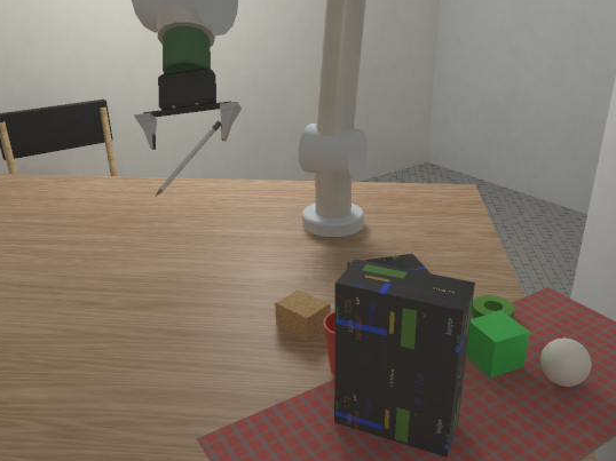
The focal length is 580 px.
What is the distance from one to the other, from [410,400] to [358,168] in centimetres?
65.7

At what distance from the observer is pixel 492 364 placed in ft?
2.705

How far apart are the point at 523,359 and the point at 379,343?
0.298 meters

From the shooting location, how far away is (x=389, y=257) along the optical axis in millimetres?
1112

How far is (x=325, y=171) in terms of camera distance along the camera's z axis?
123.7 cm

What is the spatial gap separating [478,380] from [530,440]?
4.85 inches

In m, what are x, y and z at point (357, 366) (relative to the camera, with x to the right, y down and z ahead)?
(0.061, 0.166, 0.705)

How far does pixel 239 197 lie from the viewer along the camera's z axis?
1.503 meters

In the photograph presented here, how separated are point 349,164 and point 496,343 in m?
0.525

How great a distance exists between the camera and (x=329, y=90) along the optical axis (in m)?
1.192

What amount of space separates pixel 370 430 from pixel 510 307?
14.62 inches

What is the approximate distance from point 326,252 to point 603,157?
2.638ft

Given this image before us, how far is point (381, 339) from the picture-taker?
2.208 feet

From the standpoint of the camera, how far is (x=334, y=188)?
125.0cm

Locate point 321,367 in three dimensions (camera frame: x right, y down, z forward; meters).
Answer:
(0.020, 0.206, 0.866)

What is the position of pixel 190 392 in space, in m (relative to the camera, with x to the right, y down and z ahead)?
(-0.166, 0.230, 0.822)

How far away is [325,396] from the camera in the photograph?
2.649 feet

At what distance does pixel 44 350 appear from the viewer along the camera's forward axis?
0.921 metres
